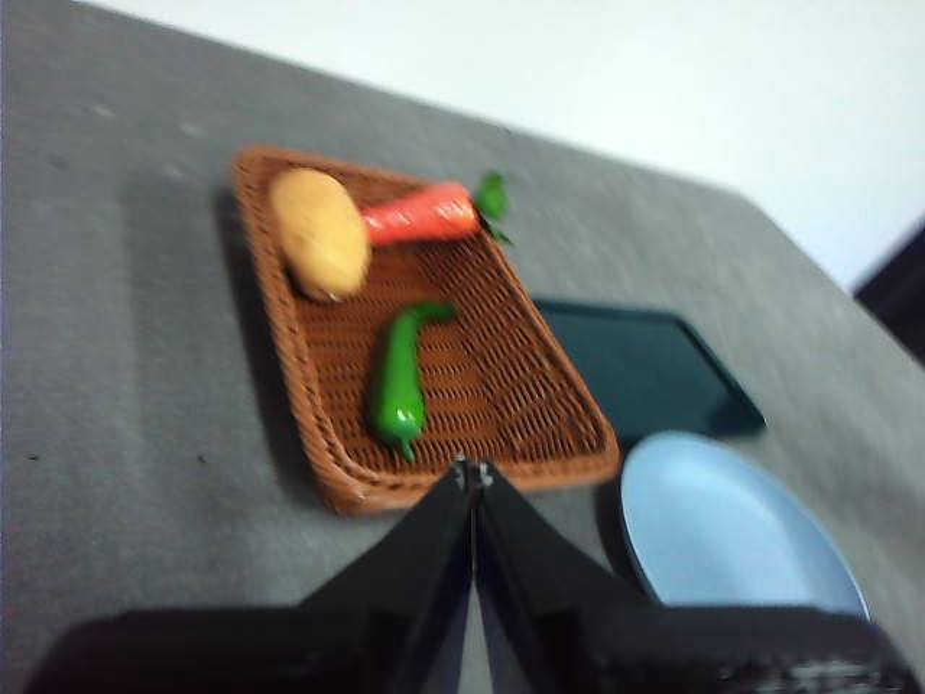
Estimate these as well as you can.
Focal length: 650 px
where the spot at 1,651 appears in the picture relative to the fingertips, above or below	below
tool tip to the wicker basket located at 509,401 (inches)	12.4
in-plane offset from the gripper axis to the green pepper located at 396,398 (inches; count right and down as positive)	-1.7, 3.4
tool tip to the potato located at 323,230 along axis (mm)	293
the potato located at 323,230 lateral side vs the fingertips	left
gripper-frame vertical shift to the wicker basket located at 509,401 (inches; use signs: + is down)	4.7
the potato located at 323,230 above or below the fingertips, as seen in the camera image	above
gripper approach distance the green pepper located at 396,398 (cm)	22.3
